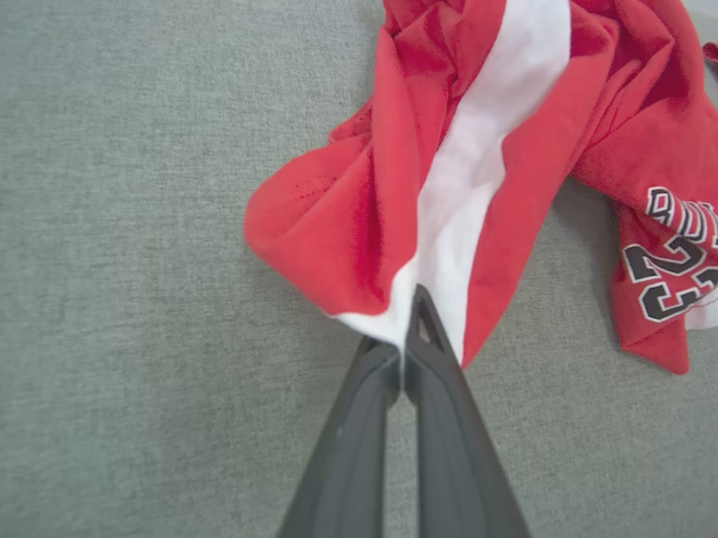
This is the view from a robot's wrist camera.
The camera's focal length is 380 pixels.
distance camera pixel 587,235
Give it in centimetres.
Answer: Close to 15.8 centimetres.
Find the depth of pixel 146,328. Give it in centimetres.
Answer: It's about 11.4 centimetres away.
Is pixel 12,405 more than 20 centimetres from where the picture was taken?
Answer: no
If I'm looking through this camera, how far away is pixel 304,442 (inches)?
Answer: It's about 4.4 inches away.
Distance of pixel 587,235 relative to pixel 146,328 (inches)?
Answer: About 6.9 inches apart.
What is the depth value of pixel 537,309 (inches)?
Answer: Close to 5.5 inches.
